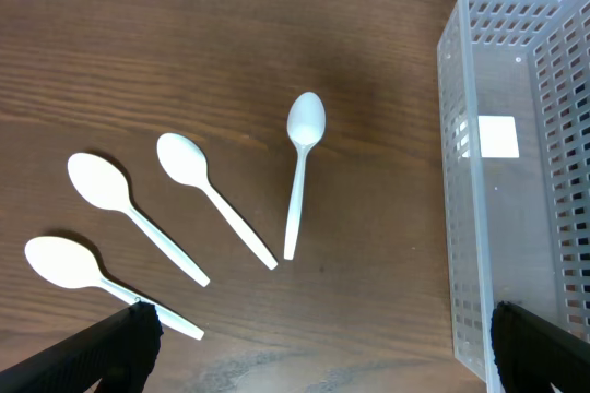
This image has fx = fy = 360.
Which side edge, left or right, would the white container near column 551, row 240 leave the frame through if it took the longest horizontal path out?
=> left
Does a rightward nudge carry the white container near column 551, row 240 toward the centre or away from the centre of the image?
=> away from the centre
